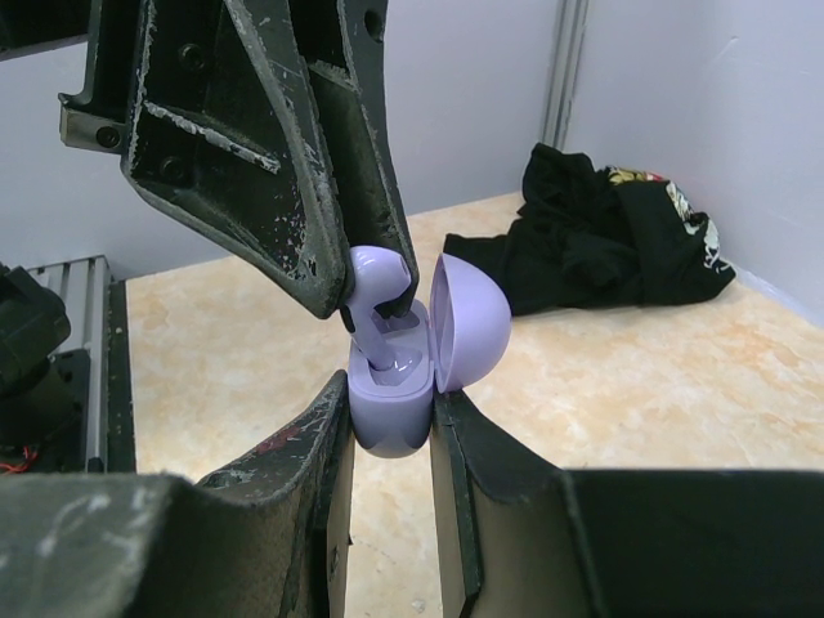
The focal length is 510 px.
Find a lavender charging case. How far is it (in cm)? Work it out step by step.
Pixel: (453, 346)
Endpoints: (354, 427), (489, 280)
Size in the image = √((489 − 354)² + (427 − 280)²) = 200 px
Actual size ≈ 4.8 cm
Distance from the camera = focal length × actual size ÷ size in the image = 510 × 4.8 ÷ 200 = 12.2 cm
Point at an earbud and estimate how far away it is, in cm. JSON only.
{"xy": [381, 273], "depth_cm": 11.0}
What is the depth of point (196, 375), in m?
0.506
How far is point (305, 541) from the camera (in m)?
0.069
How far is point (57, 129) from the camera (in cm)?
58.7
